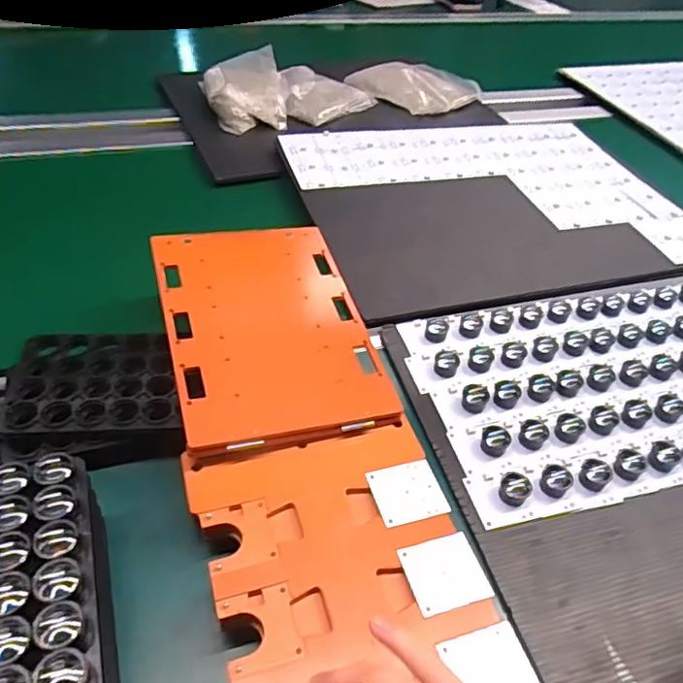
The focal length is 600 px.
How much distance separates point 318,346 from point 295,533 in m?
0.153

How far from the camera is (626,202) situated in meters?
0.772

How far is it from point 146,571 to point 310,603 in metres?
0.118

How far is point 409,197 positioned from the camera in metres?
0.761

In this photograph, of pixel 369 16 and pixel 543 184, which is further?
pixel 369 16

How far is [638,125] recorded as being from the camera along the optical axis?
97.0 cm

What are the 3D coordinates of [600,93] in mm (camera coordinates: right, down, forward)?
(450, -432, 1047)

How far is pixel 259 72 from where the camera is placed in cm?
88.6

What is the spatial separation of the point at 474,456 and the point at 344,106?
0.622 meters

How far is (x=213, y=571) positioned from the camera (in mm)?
366

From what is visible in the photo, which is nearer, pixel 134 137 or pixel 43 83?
pixel 134 137

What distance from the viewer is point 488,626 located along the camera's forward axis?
352mm

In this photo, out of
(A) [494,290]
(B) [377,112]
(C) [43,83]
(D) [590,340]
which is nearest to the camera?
(D) [590,340]

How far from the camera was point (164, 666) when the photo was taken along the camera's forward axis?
361 mm

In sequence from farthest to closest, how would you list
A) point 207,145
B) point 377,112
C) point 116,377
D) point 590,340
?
point 377,112
point 207,145
point 590,340
point 116,377

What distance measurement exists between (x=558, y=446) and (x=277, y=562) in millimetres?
248

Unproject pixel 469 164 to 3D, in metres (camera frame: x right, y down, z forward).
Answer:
(0.172, -0.238, 0.808)

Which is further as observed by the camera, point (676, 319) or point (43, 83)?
point (43, 83)

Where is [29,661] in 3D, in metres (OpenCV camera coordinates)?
(-0.145, 0.148, 0.279)

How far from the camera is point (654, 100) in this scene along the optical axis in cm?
104.4

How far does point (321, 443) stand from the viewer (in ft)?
1.438

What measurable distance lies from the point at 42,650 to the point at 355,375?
270mm

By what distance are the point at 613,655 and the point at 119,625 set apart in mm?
309
